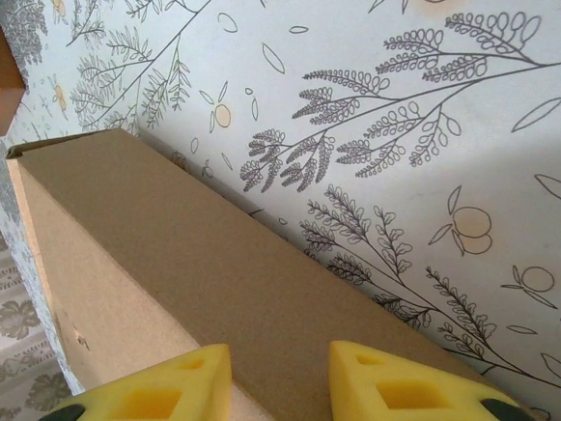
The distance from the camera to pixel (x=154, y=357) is 12.2 cm.
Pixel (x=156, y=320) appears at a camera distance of 10.9 cm.
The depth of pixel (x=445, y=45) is 9.2 cm.
